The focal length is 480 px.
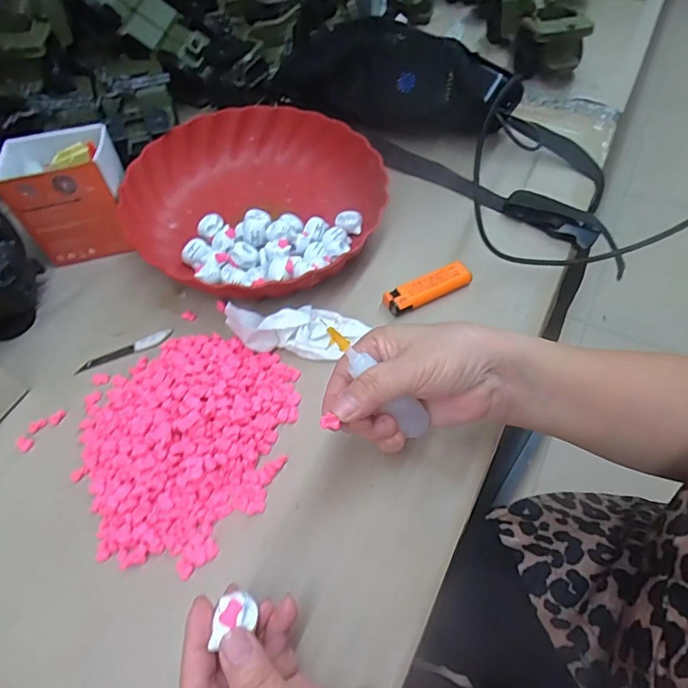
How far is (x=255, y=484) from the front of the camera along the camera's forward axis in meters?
0.334

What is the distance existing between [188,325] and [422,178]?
0.971 ft

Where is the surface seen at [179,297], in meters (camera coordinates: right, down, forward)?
(-0.154, -0.043, 0.450)

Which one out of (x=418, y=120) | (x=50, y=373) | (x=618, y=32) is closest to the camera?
(x=50, y=373)

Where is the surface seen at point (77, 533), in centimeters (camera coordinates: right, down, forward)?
(-18.1, 12.9, 32.6)

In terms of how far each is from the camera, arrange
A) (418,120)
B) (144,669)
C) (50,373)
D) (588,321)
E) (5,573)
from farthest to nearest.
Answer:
(588,321) > (418,120) > (50,373) > (5,573) > (144,669)

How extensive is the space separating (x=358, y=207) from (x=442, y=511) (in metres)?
0.310

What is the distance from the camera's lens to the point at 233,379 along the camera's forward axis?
1.195 ft

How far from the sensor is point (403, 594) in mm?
305

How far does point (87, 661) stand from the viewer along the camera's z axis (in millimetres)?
285

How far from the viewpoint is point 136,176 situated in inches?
18.57

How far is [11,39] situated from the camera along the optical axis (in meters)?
0.488

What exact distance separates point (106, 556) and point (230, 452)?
3.97 inches

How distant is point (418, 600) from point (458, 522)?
56 mm

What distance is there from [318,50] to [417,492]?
490 millimetres

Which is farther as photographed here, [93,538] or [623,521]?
[623,521]

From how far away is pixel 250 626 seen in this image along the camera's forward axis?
240mm

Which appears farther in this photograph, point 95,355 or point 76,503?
point 95,355

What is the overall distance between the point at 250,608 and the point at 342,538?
86 millimetres

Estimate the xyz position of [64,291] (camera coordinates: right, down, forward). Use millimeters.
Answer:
(-272, -51, 467)

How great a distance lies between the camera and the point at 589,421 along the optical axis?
31.2 cm

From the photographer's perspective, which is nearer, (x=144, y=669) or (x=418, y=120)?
(x=144, y=669)

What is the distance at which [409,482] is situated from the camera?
13.06 inches
